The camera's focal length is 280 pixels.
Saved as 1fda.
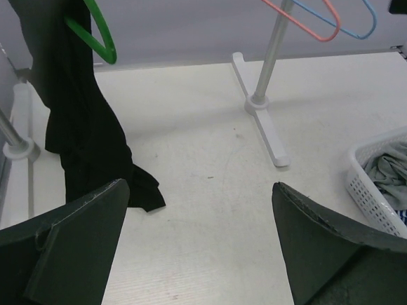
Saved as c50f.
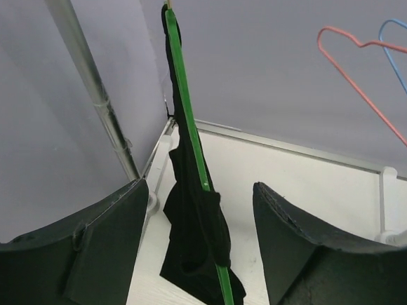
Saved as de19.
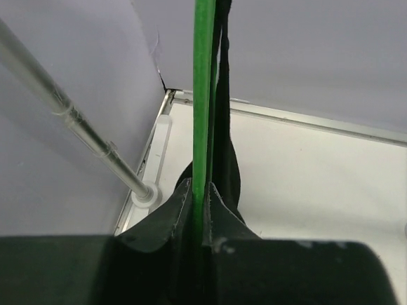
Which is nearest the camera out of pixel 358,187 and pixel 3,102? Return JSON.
{"result": "pixel 3,102"}
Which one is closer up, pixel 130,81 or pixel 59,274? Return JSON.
{"result": "pixel 59,274"}
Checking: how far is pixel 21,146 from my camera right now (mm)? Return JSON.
{"result_mm": 319}
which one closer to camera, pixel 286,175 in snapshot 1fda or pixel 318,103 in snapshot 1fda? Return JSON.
{"result": "pixel 286,175 in snapshot 1fda"}
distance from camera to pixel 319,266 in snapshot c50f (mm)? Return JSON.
{"result_mm": 59}
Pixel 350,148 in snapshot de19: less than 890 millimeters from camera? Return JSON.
{"result": true}
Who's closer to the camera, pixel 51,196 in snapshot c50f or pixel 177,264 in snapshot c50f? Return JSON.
{"result": "pixel 51,196 in snapshot c50f"}
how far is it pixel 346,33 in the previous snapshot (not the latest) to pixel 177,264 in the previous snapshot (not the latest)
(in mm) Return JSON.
{"result_mm": 524}
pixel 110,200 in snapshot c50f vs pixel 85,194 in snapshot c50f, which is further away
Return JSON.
{"result": "pixel 85,194 in snapshot c50f"}
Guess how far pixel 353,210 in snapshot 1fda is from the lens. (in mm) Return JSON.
{"result_mm": 552}
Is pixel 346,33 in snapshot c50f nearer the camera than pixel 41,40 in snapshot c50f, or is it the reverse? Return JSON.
{"result": "pixel 41,40 in snapshot c50f"}
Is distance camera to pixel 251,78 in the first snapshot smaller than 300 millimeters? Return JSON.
{"result": false}
